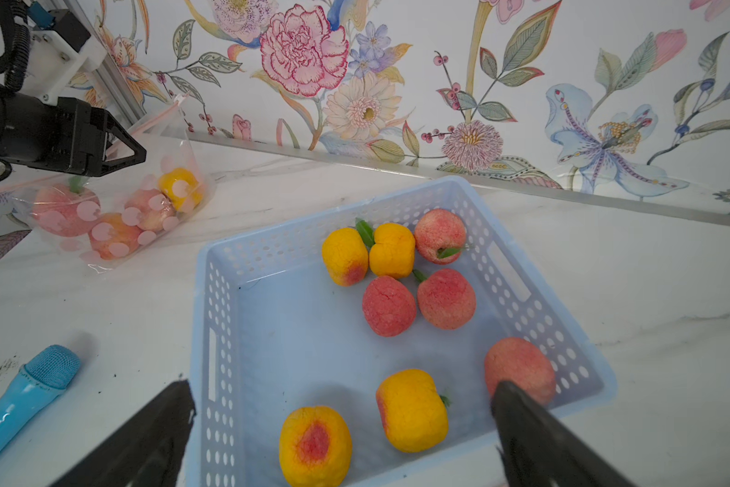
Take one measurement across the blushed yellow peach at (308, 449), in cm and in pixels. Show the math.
Actual span ≈ 6.0 cm
Endpoints: (279, 449), (351, 449)
Span in pixels = 351 − 279 = 72 px
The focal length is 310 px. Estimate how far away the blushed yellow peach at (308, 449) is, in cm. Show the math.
Depth = focal length × actual span / span in pixels = 310 × 6.0 / 72 = 25.8 cm
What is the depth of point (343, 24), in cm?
43.6
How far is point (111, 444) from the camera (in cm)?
6.9
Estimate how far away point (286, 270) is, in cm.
42.2
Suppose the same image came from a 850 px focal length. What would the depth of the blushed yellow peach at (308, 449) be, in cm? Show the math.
Depth = focal length × actual span / span in pixels = 850 × 6.0 / 72 = 70.8 cm
